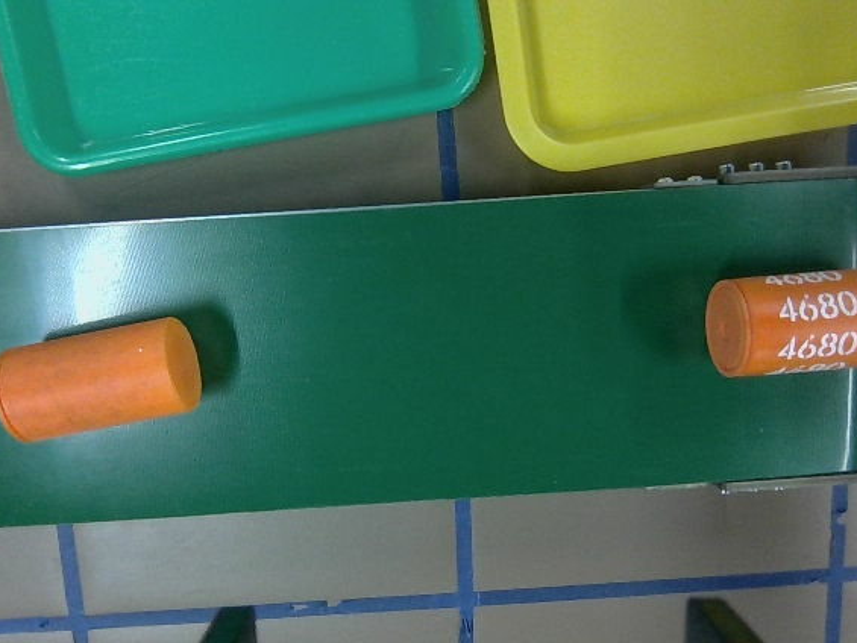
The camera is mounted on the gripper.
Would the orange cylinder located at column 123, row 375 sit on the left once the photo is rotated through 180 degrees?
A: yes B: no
B
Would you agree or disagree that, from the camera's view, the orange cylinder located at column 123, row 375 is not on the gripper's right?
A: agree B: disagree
A
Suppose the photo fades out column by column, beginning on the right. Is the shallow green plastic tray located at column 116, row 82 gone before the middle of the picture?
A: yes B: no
B
